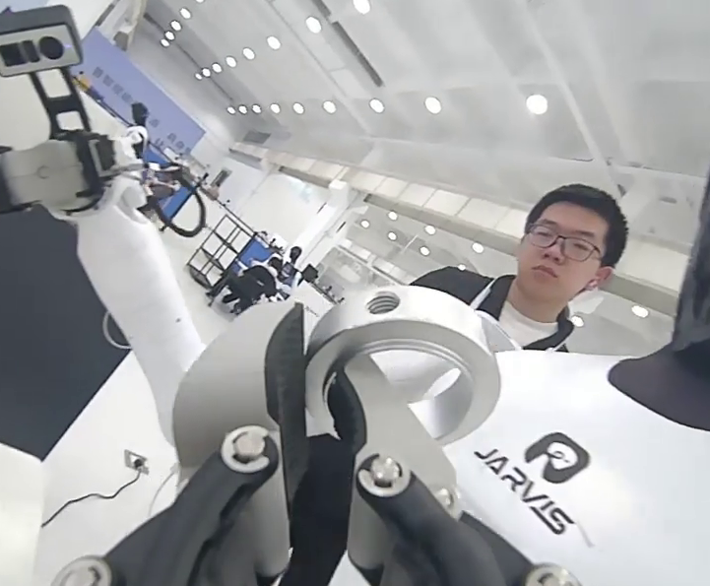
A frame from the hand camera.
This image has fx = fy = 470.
Find the distance between the spot at pixel column 63, row 101 and the spot at pixel column 198, row 7. In m, please.
roughly 8.27 m
Which is farther from the spot the photo was taken from, the spot at pixel column 687, row 153 or the spot at pixel column 155, row 394?
the spot at pixel column 687, row 153
depth from camera for the spot at pixel column 674, row 163
In m, please.
roughly 5.83 m
Could you estimate how far the spot at pixel column 349, row 78 is from the camera? In m, please.
roughly 8.05 m
